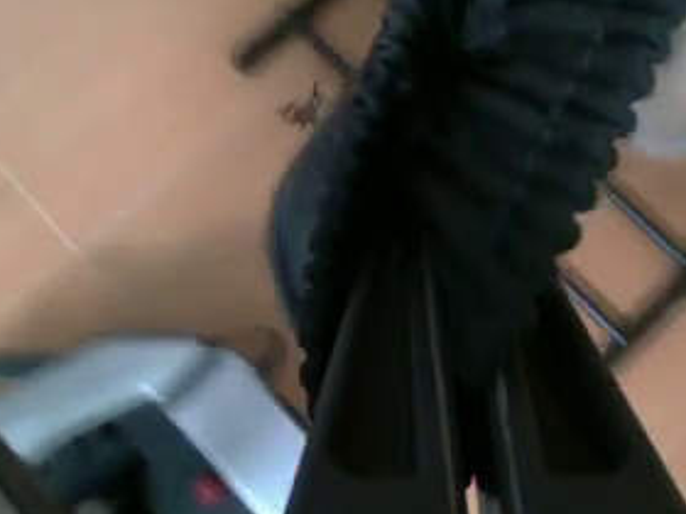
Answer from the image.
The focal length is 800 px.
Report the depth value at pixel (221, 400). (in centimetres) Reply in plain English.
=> Somewhere near 97 centimetres.
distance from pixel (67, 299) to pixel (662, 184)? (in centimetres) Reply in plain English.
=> roughly 98 centimetres
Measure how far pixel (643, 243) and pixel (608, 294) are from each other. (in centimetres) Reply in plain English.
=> My estimate is 11 centimetres.
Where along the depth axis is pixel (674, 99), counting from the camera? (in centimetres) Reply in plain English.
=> It's about 116 centimetres away.
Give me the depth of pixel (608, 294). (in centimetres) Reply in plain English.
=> 125 centimetres.
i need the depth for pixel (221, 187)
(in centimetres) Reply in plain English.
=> Roughly 131 centimetres from the viewpoint.
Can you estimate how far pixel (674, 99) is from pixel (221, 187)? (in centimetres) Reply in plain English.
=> About 72 centimetres, straight-line.
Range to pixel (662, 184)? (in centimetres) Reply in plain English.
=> I'd say 129 centimetres.
